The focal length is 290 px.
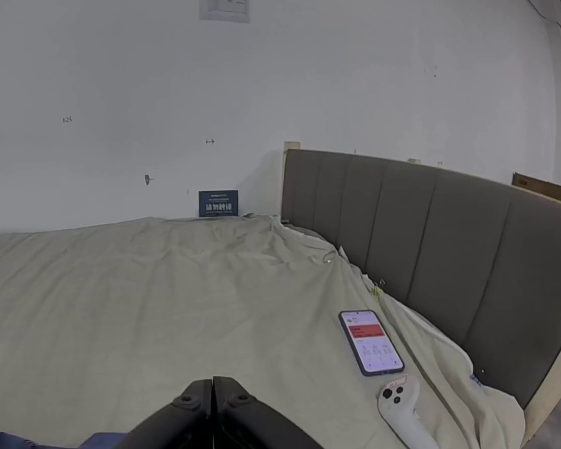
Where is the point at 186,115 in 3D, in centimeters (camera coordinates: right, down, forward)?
(-37.3, -46.5, 111.3)

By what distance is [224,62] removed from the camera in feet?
3.646

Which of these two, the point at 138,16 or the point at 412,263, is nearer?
the point at 412,263

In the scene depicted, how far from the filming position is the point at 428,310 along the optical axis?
50.6 centimetres

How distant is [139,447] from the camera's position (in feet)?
0.164

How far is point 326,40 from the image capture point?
1249mm

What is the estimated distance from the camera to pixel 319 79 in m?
1.288

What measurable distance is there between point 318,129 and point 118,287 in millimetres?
1125

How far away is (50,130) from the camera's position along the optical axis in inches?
35.25

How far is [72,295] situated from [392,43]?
1.837 m

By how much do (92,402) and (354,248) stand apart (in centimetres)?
67.2

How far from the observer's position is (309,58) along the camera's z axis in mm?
1242

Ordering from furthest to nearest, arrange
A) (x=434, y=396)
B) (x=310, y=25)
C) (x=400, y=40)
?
(x=400, y=40), (x=310, y=25), (x=434, y=396)

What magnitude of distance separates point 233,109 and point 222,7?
0.486 meters

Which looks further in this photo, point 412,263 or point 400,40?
point 400,40

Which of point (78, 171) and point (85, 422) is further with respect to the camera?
point (78, 171)

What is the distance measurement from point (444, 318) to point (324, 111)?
112.4cm

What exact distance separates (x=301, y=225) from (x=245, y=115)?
54.5 cm

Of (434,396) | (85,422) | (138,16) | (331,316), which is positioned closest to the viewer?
(85,422)

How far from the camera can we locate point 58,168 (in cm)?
94.7

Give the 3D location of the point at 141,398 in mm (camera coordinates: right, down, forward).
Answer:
(-180, 236, 309)

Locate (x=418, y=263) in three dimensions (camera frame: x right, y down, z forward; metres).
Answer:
(0.279, 0.070, 0.540)

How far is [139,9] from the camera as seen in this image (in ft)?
2.981
